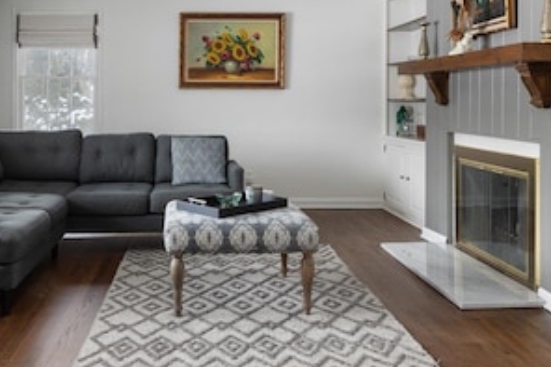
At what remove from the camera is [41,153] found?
16.0 feet

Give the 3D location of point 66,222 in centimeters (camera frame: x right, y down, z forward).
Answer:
(-159, 29, 426)

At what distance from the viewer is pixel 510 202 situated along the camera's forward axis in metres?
3.79

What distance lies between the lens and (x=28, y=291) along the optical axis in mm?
3477

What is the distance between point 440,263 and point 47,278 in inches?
103

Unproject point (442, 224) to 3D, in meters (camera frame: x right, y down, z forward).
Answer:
(1.26, 0.29, 4.70)

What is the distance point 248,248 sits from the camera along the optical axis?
310 cm

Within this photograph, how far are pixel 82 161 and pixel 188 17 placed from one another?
6.22 ft

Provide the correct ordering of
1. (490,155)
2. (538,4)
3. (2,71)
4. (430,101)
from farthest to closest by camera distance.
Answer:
(2,71)
(430,101)
(490,155)
(538,4)

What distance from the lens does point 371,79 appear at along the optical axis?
614 centimetres

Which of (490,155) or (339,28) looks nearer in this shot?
(490,155)

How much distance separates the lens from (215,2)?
5769mm

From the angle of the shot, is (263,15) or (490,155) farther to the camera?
(263,15)

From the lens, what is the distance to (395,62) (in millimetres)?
5937

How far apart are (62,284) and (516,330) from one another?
2594mm

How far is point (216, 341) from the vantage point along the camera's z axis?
2855mm

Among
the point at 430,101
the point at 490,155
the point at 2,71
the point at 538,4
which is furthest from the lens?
the point at 2,71

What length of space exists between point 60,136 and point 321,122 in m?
2.67

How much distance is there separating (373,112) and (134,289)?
352cm

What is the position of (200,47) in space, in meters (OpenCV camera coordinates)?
(-0.79, -1.42, 5.81)

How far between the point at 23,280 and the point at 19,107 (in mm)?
2902

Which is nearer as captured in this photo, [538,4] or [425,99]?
[538,4]

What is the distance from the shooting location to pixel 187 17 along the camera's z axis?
225 inches
